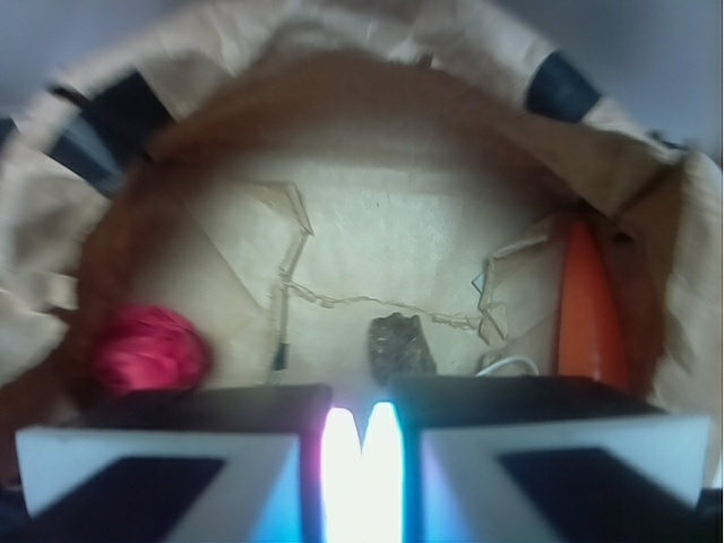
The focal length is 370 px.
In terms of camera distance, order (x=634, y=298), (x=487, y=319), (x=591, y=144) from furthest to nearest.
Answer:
1. (x=487, y=319)
2. (x=634, y=298)
3. (x=591, y=144)

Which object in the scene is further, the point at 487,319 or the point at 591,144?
the point at 487,319

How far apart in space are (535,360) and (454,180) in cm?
10.3

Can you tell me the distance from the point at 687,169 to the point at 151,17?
28.2cm

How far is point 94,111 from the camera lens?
0.111m

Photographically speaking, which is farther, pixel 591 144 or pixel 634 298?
pixel 634 298

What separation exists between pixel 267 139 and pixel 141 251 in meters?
0.094

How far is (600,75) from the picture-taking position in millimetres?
200

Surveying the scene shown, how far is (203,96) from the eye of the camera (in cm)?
12.7

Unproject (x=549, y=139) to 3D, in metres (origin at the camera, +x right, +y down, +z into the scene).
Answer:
(0.070, -0.047, 0.123)

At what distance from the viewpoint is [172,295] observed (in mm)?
204

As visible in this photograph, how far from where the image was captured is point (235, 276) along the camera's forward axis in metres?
0.203

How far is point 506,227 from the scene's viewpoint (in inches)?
7.72

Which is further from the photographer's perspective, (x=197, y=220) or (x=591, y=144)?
(x=197, y=220)

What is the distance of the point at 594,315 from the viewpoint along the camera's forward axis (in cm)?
16.9

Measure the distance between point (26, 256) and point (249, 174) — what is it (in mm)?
116

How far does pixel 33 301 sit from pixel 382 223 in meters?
0.154

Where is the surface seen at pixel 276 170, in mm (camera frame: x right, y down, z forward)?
(-37, -59, 204)

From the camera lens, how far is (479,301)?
194mm

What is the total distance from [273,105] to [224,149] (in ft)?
0.130

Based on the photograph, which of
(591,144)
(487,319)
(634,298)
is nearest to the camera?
(591,144)

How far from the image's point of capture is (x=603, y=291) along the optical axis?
169mm

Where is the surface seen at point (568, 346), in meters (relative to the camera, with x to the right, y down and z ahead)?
(0.109, 0.034, 0.176)
